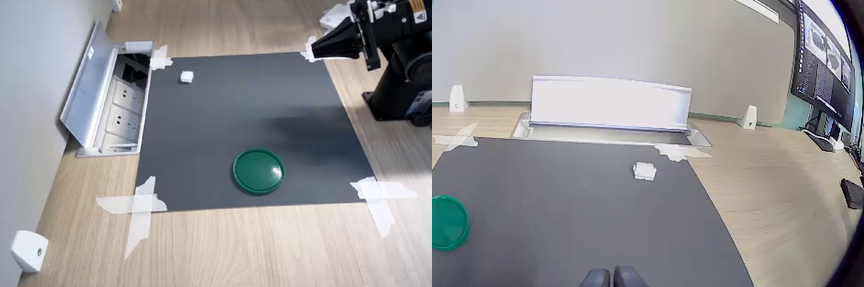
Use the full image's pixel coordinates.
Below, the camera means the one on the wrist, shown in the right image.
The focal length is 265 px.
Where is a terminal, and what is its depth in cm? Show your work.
Pixel: (644, 171)
Opposite edges: (633, 171), (656, 171)
Size in pixels = 656 − 633 = 23 px
Physical size ≈ 3.1 cm
Depth = focal length × physical size / size in pixels = 265 × 3.1 / 23 = 35.7 cm
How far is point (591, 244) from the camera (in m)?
0.23
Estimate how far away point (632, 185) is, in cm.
32.6
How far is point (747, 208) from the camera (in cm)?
29.8
